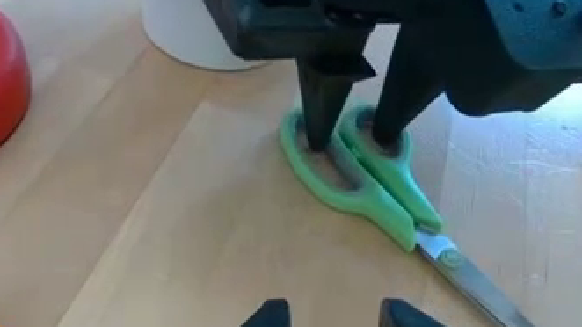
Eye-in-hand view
estimated depth of the scissors seen at (x=380, y=187) - 30 cm
measured depth of the point at (x=146, y=4) - 34 cm
depth at the point at (x=461, y=315) - 26 cm
larger camera distance the point at (x=210, y=46) or the point at (x=424, y=257) - the point at (x=210, y=46)
estimated depth of the point at (x=313, y=206) - 29 cm
closest to lens, the point at (x=472, y=285) or the point at (x=211, y=109) - the point at (x=472, y=285)
spatial distance the scissors seen at (x=380, y=187) to the point at (x=424, y=257) - 4 cm
